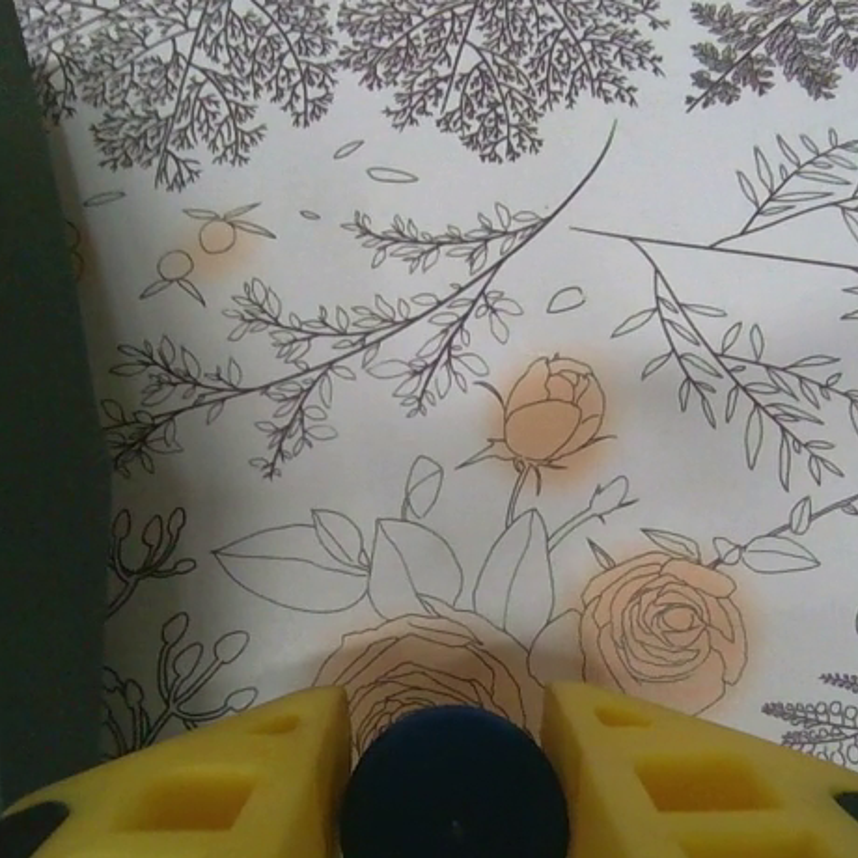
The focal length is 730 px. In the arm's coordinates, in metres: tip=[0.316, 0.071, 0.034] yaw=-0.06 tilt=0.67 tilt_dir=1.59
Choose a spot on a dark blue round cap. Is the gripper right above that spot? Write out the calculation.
Dark blue round cap: at (456, 801)
Where the gripper would land: (447, 724)
Error right in the image ~ 0.001 m
Error up in the image ~ -0.007 m
Image right, in the arm's axes = (cos(yaw), sin(yaw)) = (cos(-0.06), sin(-0.06)) = (0.998, -0.060)
Image up, in the arm's axes = (-sin(yaw), cos(yaw)) = (0.060, 0.998)
Move = error right * image right + error up * image up = 0.001 * (0.998, -0.060) + (-0.007) * (0.060, 0.998) = (0.001, -0.007) m
New position = tip + move = (0.316, 0.071) + (0.001, -0.007) = (0.317, 0.064) m
Length of the move = sqrt(0.001**2 + (-0.007)**2) = 0.007 m
Lined up (within 0.02 m)? 0.007 < 0.02, so yes
